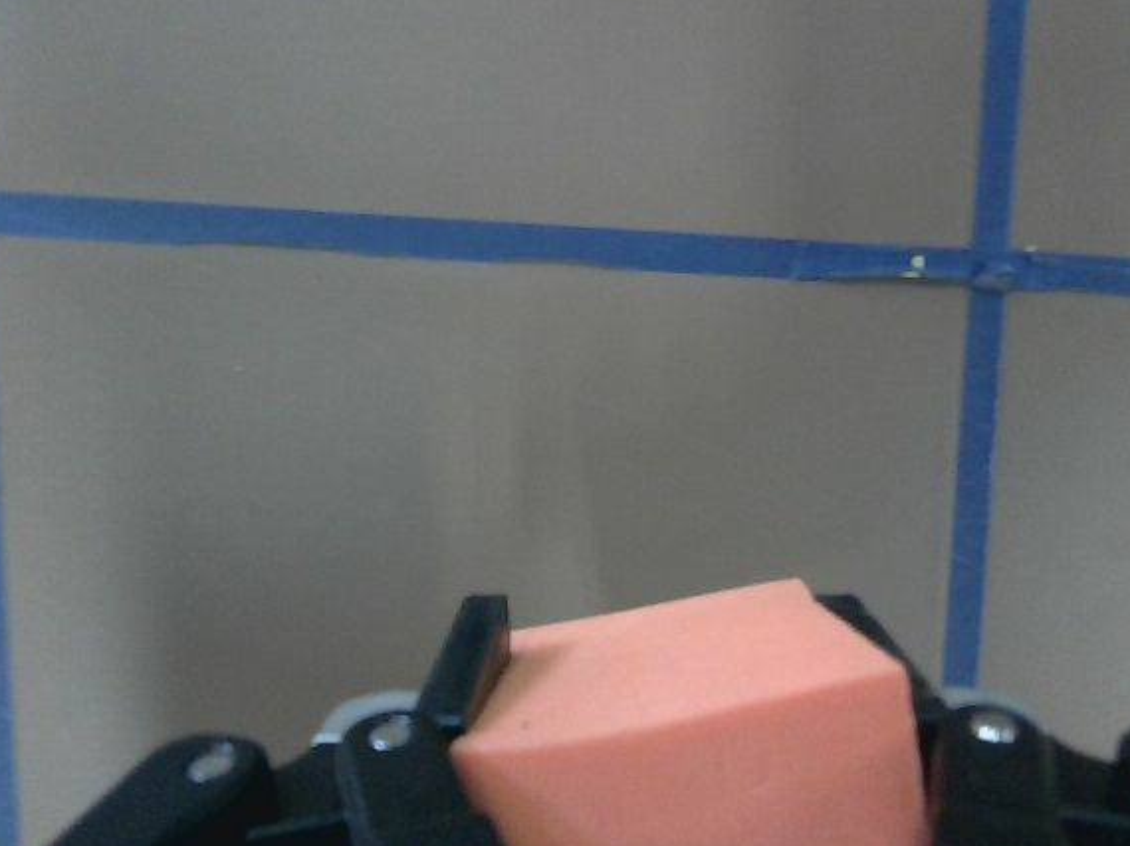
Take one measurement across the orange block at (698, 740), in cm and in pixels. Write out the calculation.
Physical size ~ 5.3 cm
Opposite edges: (456, 740), (914, 740)
Size in the image = 914 - 456 = 458 px
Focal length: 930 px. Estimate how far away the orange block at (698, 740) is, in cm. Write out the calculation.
Depth = focal length * physical size / size in the image = 930 * 5.3 / 458 = 10.8 cm
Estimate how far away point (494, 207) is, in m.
0.222
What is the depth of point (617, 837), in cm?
10.8
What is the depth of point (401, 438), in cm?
22.6
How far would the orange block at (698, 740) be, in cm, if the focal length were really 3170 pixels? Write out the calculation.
Depth = focal length * physical size / size in the image = 3170 * 5.3 / 458 = 36.7 cm
